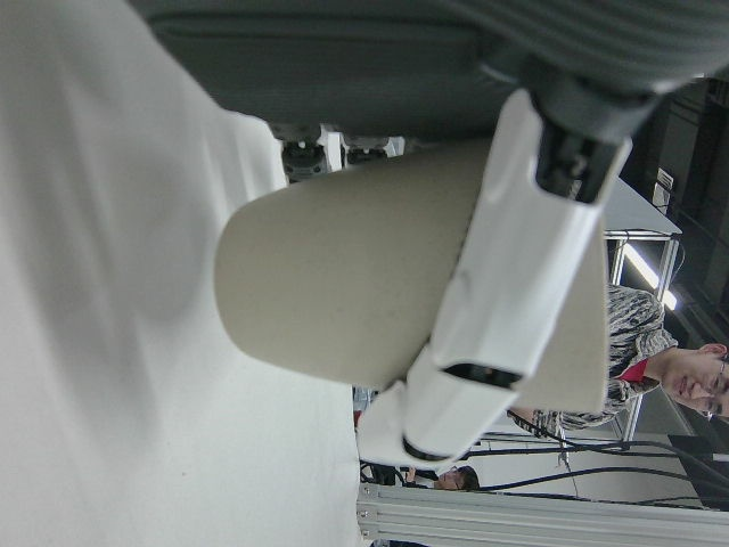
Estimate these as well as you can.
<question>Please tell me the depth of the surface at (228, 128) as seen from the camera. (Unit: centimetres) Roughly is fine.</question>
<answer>Somewhere near 23 centimetres.</answer>
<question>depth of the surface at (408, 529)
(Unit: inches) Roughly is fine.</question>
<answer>Roughly 26 inches.</answer>
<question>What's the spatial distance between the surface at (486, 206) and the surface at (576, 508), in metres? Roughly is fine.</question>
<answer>0.66 metres</answer>
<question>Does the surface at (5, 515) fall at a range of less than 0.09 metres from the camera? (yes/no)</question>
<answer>no</answer>
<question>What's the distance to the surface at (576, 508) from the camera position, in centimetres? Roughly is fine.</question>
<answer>Somewhere near 63 centimetres.</answer>
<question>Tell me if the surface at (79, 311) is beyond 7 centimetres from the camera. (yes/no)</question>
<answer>yes</answer>
